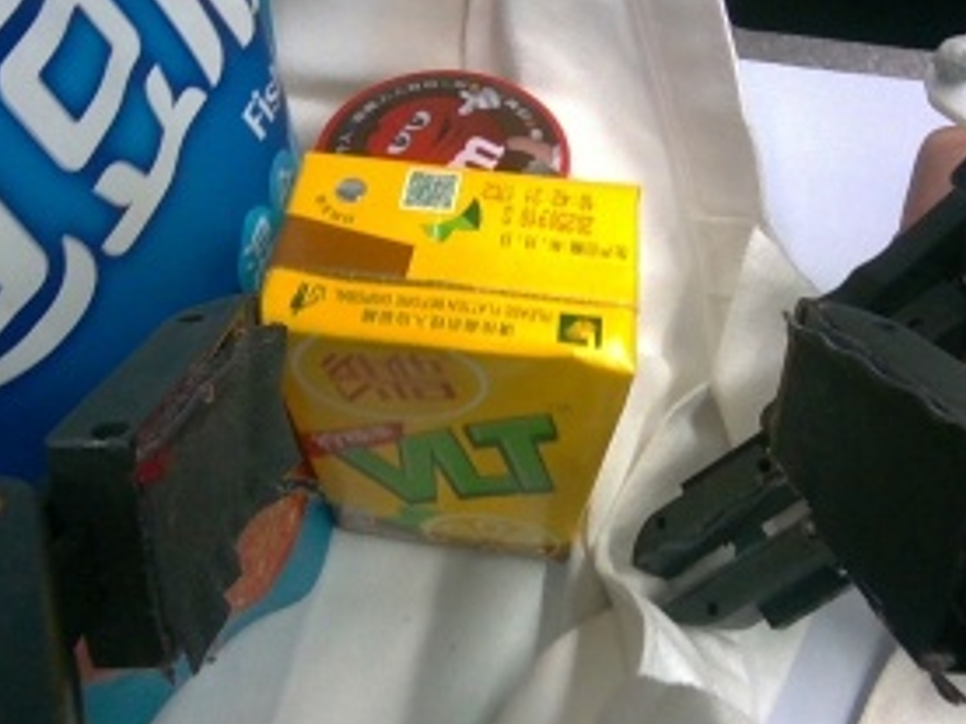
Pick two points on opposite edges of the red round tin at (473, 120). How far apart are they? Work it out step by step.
Real size: about 5.7 cm
Edges: (341, 105), (561, 130)
Size in pixels = sqrt((561 - 341)^2 + (130 - 105)^2) = 221 px
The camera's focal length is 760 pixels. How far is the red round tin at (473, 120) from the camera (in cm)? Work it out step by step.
Distance from the camera = focal length * real size / size in pixels = 760 * 5.7 / 221 = 19.6 cm
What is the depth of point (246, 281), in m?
0.135
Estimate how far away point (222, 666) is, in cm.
19.3
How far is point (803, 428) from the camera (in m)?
0.095
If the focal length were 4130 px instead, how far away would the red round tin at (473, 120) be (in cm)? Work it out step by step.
Distance from the camera = focal length * real size / size in pixels = 4130 * 5.7 / 221 = 106.5 cm
